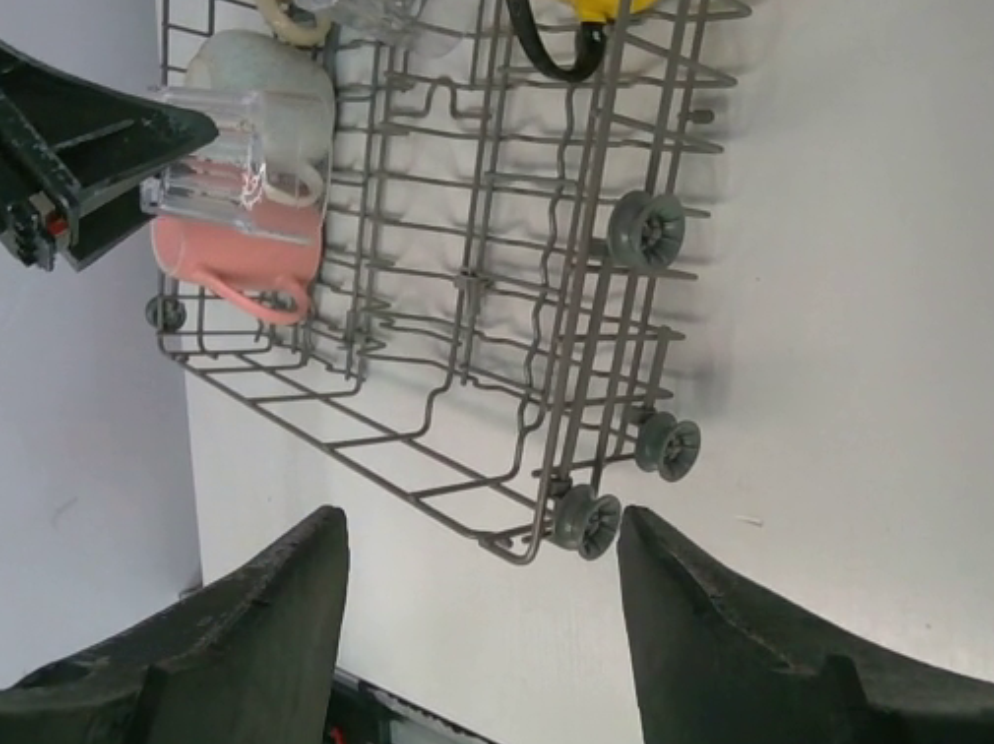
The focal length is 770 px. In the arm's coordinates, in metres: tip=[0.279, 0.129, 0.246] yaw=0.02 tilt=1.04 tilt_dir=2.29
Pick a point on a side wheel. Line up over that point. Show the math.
Side wheel: pixel (587, 522)
Where the gripper would land: (913, 397)
Offset right in the picture: about -0.090 m
Offset up in the picture: about -0.053 m
Picture right, in the arm's axes = (cos(yaw), sin(yaw)) = (cos(0.02), sin(0.02)) = (1.000, 0.020)
Picture up, in the arm's axes = (-sin(yaw), cos(yaw)) = (-0.020, 1.000)
Move = offset right * picture right + offset up * picture up = -0.090 * (1.000, 0.020) + (-0.053) * (-0.020, 1.000) = (-0.089, -0.055) m
New position = tip + move = (0.279, 0.129) + (-0.089, -0.055) = (0.190, 0.074) m
Length of the move = sqrt((-0.089)^2 + (-0.055)^2) = 0.105 m
Lined up before the move (within 0.02 m)? 0.105 >= 0.02, so no
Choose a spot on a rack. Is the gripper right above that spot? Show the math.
Rack: pixel (477, 363)
Where the gripper would land: (913, 397)
Offset right in the picture: about -0.254 m
Offset up in the picture: about -0.005 m (measured parallel to the ground, though from here the point appears above the landing spot)
Picture right, in the arm's axes = (cos(yaw), sin(yaw)) = (cos(0.02), sin(0.02)) = (1.000, 0.020)
Picture up, in the arm's axes = (-sin(yaw), cos(yaw)) = (-0.020, 1.000)
Move = offset right * picture right + offset up * picture up = -0.254 * (1.000, 0.020) + (-0.005) * (-0.020, 1.000) = (-0.254, -0.010) m
New position = tip + move = (0.279, 0.129) + (-0.254, -0.010) = (0.025, 0.119) m
Length of the move = sqrt((-0.254)^2 + (-0.010)^2) = 0.254 m
Lined up (within 0.02 m)? 0.254 >= 0.02, so no
